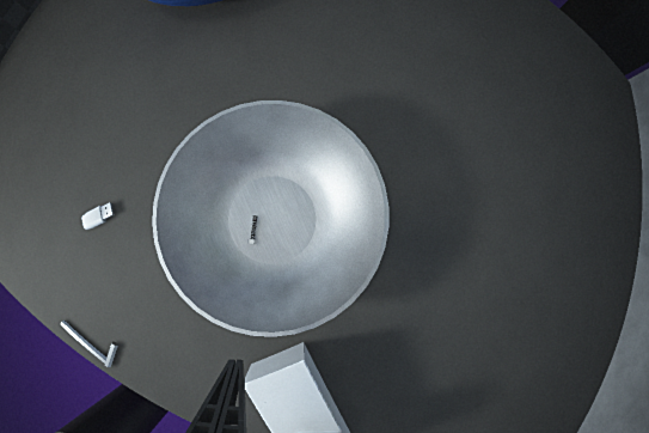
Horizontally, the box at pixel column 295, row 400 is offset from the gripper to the right.
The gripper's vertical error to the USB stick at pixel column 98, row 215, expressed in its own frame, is thirty-six millimetres up.
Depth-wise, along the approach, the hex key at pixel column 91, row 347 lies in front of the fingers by ninety-eight millimetres.
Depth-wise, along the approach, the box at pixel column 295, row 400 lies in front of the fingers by fifty-seven millimetres.
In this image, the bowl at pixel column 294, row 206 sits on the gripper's right.
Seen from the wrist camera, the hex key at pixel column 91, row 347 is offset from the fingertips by one hundred seventy-three millimetres left.
